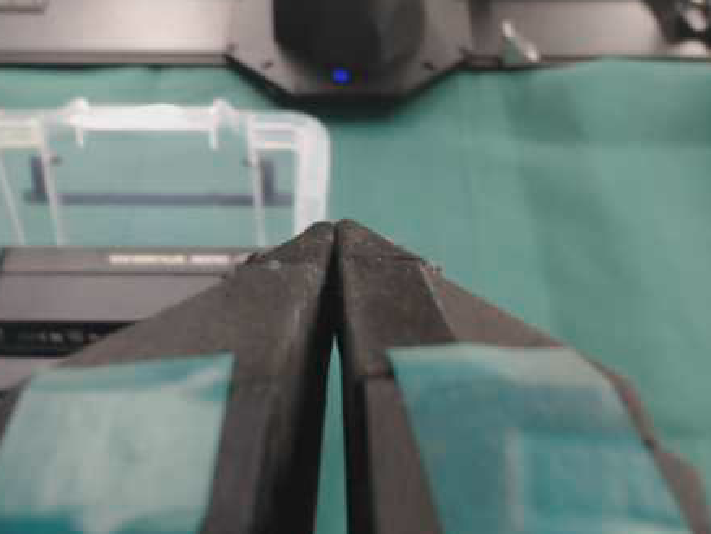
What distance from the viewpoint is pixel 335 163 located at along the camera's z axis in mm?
765

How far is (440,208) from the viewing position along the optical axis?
73.2cm

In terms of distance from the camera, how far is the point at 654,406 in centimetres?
61.0

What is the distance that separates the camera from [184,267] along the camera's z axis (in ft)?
1.712

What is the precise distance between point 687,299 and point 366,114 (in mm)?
282

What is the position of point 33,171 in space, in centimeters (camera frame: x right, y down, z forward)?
(-17.8, -5.3, 56.4)

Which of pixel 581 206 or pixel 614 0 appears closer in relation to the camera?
pixel 581 206

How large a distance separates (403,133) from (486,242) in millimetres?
131

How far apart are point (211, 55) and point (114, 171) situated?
29.6 centimetres

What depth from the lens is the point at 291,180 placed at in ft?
1.883

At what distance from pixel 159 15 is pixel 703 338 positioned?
20.74 inches

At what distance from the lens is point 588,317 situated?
66.0cm

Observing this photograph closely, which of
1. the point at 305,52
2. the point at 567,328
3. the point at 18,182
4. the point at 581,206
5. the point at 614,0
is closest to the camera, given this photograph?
the point at 18,182

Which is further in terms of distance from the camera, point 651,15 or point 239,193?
point 651,15

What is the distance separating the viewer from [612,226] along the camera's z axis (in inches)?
28.36

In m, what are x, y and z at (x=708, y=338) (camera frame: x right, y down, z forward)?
(0.219, 0.044, 0.649)

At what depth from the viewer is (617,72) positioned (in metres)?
0.822

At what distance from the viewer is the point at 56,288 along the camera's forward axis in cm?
51.1

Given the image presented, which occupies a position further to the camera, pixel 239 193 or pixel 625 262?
pixel 625 262

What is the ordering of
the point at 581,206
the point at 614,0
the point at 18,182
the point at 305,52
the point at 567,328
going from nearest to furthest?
the point at 18,182
the point at 567,328
the point at 581,206
the point at 305,52
the point at 614,0

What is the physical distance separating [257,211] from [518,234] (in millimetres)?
209

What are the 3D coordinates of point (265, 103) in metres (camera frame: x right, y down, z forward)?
(-0.071, -0.129, 0.808)

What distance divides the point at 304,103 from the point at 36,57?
229 mm
